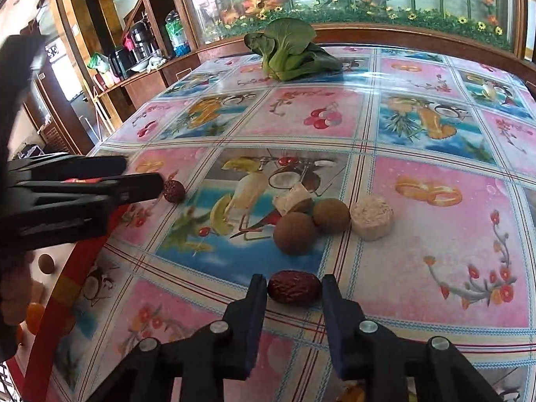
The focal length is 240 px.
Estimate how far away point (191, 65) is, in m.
1.13
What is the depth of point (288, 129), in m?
0.23
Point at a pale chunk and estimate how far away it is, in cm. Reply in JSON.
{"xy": [292, 198], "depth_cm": 14.7}
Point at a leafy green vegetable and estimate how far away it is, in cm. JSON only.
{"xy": [292, 51], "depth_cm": 28.9}
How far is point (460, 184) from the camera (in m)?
0.15
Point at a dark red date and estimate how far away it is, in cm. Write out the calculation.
Location: (294, 286)
Opposite edges: (292, 306), (296, 270)
Size in the image = sqrt((296 - 292)^2 + (306 - 270)^2) = 36 px
Real size ≈ 1.8 cm
Depth = focal length * real size / size in the image = 240 * 1.8 / 36 = 12.0 cm
